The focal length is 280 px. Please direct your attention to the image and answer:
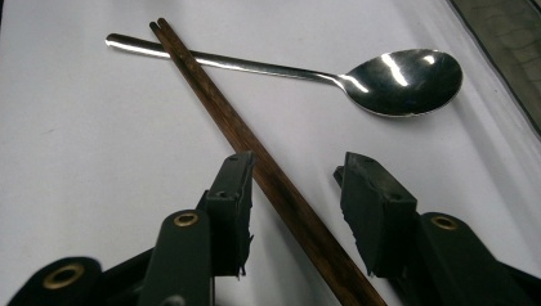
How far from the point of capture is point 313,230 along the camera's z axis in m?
0.11

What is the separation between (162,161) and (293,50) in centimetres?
8.9

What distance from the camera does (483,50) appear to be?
5.76 inches

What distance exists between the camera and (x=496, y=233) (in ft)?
0.38

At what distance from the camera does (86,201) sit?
12.5 cm

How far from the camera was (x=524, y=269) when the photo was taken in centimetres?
11.0

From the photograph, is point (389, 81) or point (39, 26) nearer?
point (389, 81)

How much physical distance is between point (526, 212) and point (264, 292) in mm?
115

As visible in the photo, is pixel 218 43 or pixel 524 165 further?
pixel 218 43

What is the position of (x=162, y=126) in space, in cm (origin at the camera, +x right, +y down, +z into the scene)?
(-5.3, -1.3, 13.8)

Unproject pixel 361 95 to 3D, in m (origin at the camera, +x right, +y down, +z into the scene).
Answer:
(0.044, -0.028, 0.136)

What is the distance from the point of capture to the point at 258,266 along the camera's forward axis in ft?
0.37

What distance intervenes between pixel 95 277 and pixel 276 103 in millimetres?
108

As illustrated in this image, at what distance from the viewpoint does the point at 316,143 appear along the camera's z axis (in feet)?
0.43

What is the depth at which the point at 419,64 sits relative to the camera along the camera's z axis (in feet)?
0.41

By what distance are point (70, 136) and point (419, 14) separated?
0.653 ft

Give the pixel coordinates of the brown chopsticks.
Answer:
[255, 158]
